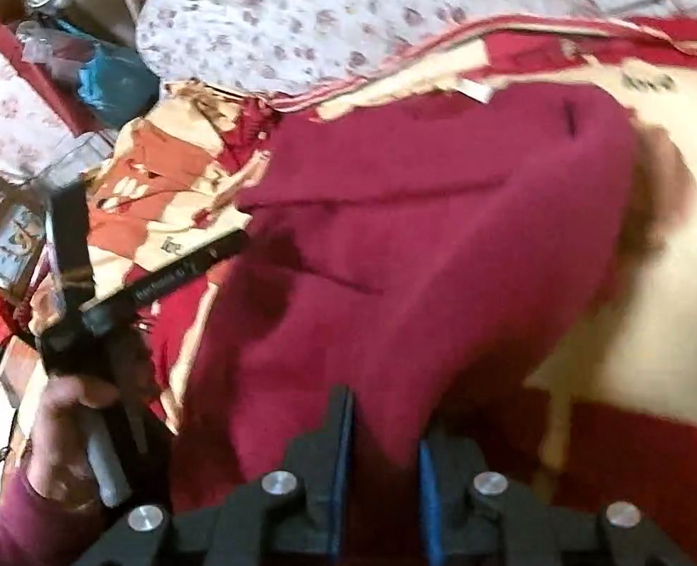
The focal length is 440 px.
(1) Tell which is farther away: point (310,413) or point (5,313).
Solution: Point (5,313).
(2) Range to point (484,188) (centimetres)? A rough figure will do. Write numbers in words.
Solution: Thirty centimetres.
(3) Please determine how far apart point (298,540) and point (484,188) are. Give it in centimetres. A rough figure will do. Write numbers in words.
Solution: Twenty-eight centimetres.
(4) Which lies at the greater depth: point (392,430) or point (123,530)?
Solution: Point (392,430).
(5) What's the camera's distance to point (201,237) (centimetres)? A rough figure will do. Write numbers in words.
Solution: Fifty-eight centimetres.
